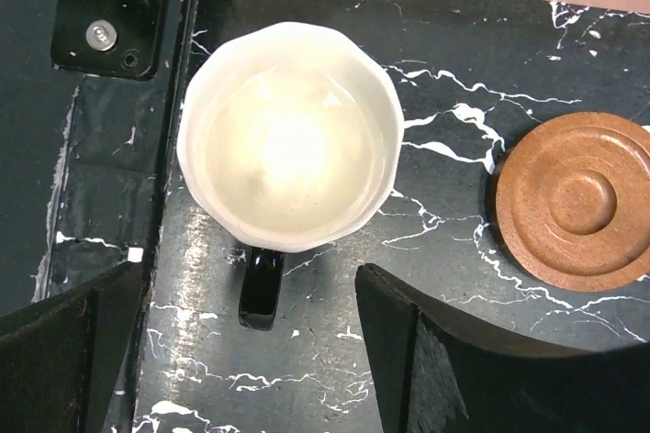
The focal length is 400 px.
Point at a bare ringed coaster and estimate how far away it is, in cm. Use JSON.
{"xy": [579, 197], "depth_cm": 24.4}
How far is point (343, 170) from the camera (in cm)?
15.1
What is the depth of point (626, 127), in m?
0.236
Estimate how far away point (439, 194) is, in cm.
25.3
